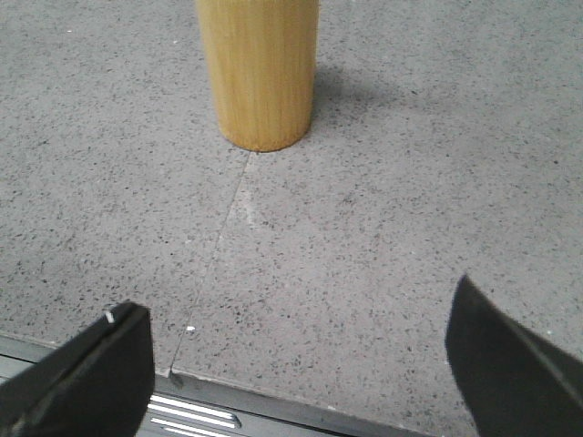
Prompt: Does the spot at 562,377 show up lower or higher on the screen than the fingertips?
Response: lower

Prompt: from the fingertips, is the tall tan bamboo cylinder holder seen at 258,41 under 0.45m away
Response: yes

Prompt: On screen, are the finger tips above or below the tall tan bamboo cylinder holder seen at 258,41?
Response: below

